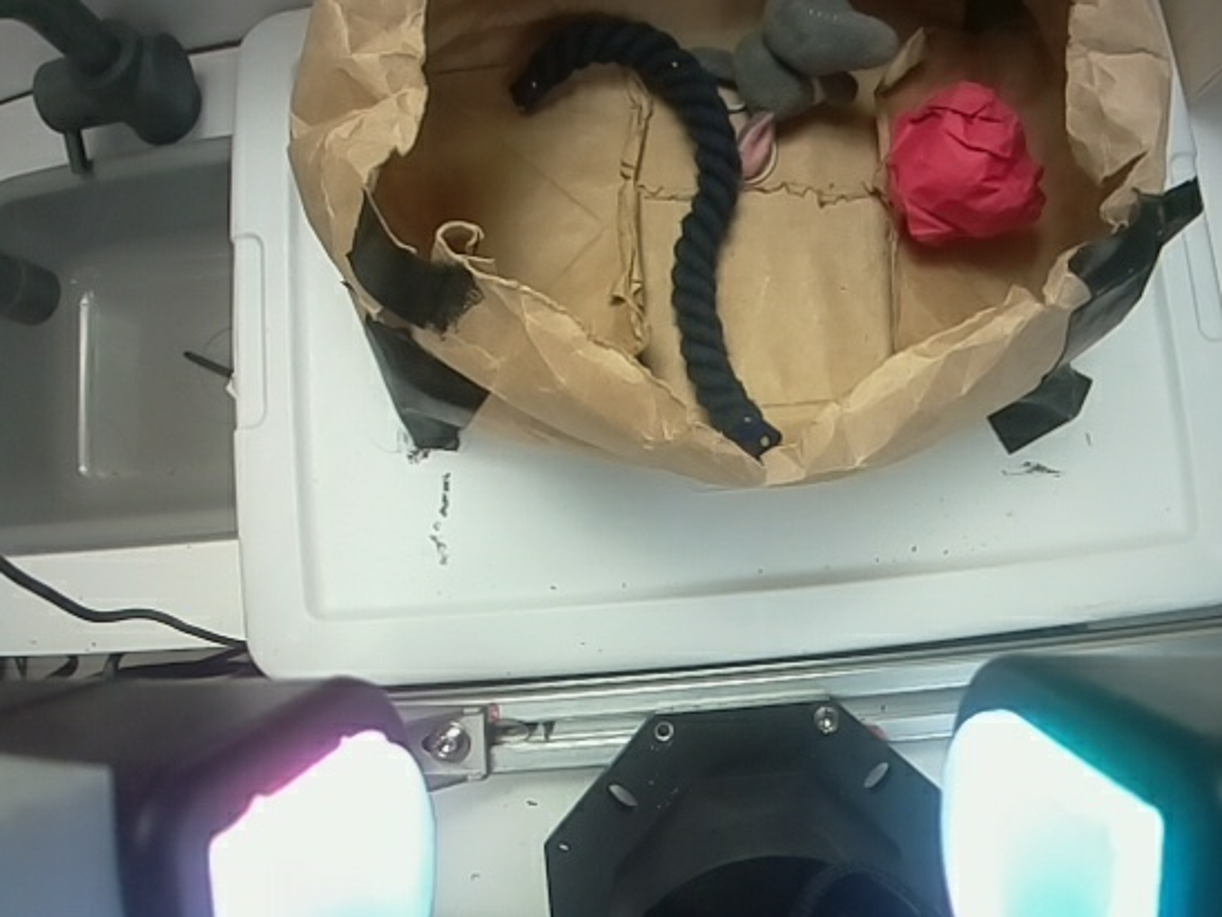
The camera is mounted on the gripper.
(1) Can you estimate how wide the red paper seen at x=966, y=175 actually is?
Solution: 49 mm
(2) How far does the camera sit from the paper bag seen at x=554, y=259?
Solution: 296 mm
